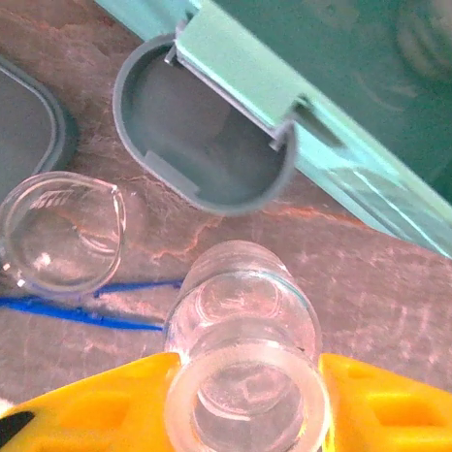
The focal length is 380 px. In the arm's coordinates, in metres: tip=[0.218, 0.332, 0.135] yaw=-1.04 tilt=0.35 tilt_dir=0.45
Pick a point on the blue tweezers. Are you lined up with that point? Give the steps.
Blue tweezers: at (81, 316)
Going straight down, the gripper lands at: (252, 372)
Offset right in the picture ≈ -0.090 m
Offset up in the picture ≈ -0.024 m, ignoring height (the point only appears above the landing spot because of the viewpoint)
Picture right, in the arm's axes = (cos(yaw), sin(yaw)) = (cos(-1.04), sin(-1.04)) = (0.506, -0.862)
Picture up, in the arm's axes = (-sin(yaw), cos(yaw)) = (0.862, 0.506)
Move = offset right * picture right + offset up * picture up = -0.090 * (0.506, -0.862) + (-0.024) * (0.862, 0.506) = (-0.066, 0.065) m
New position = tip + move = (0.218, 0.332) + (-0.066, 0.065) = (0.152, 0.397) m
Distance to move = sqrt((-0.066)^2 + 0.065^2) = 0.093 m
Lined up (within 0.02 m)? 0.093 >= 0.02, so no
